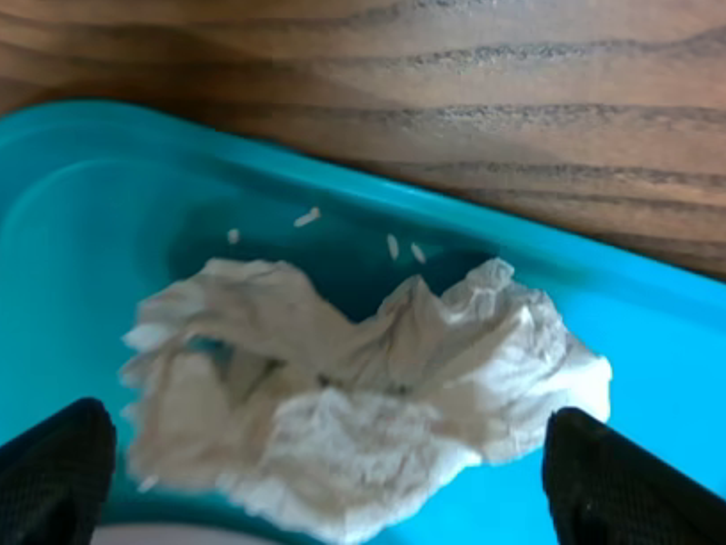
Operator: What's the camera depth reading for the teal tray at (x=82, y=205)? Reply in plain English.
Robot: Estimated at 13.8 cm.
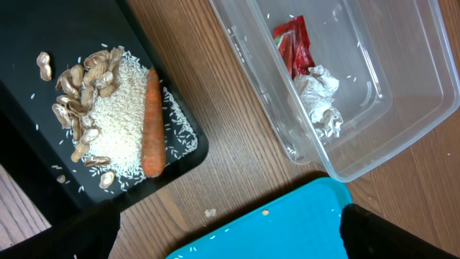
Operator: What's the camera depth reading for the teal tray at (x=295, y=233)? Reply in plain English.
Robot: Estimated at 35.4 cm.
